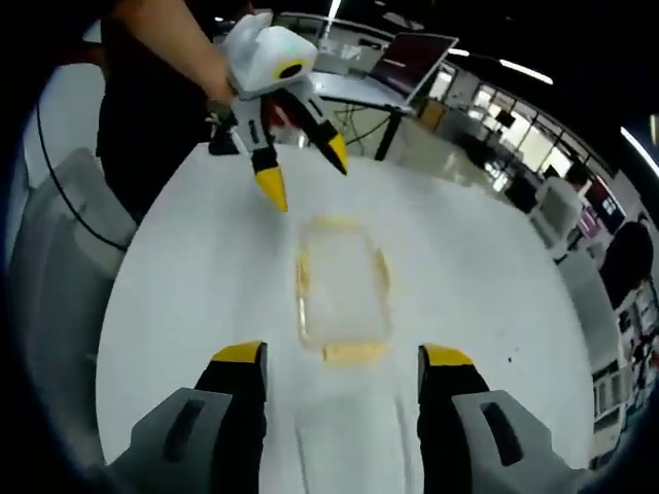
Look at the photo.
Tell me if the spot at pixel (300, 215) is farther away than the spot at pixel (326, 155).

yes

How far is the spot at pixel (459, 412) from me, looking through this camera in cm?

4.6 cm

what depth is the spot at pixel (414, 307) at
[cm]

26.6 cm

What's the camera's distance to the spot at pixel (212, 336) in cm?

18.3 cm

Which has the lower depth value, the spot at pixel (241, 231) or the spot at pixel (435, 205)?

the spot at pixel (241, 231)

how far apart the spot at pixel (414, 307) and the spot at pixel (300, 215)
[cm]

20.6 cm

